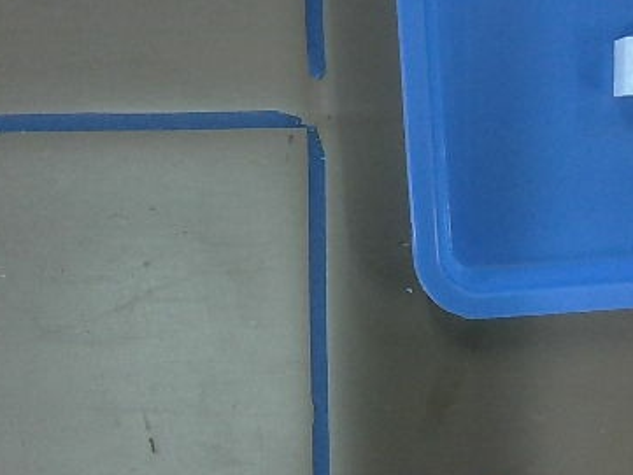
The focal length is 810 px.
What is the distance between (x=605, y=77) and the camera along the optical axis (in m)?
0.46

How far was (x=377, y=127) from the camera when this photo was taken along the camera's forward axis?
0.47 meters

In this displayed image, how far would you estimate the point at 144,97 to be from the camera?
1.563ft

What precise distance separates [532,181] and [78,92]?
0.27 meters

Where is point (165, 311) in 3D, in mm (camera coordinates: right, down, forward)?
(-90, 44, 491)

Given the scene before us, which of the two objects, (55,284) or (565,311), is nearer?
(565,311)

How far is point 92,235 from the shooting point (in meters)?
0.49

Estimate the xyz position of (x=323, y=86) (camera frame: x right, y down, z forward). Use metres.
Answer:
(0.004, -0.088, 0.472)

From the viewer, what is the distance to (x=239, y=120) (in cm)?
47.6

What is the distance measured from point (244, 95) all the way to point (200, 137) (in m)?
0.04

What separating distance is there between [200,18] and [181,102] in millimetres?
49

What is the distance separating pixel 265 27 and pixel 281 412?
0.23m

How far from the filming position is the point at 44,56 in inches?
18.73

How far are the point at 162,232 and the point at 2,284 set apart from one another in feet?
0.33

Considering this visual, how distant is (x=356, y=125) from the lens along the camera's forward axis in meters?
0.47

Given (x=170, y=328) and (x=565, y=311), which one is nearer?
(x=565, y=311)

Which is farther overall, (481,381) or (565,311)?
(481,381)

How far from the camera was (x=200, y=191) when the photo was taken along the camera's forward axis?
18.95 inches

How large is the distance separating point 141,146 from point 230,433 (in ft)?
0.59

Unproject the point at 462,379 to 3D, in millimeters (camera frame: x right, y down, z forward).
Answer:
(88, 86, 489)

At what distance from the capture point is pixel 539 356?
19.11 inches
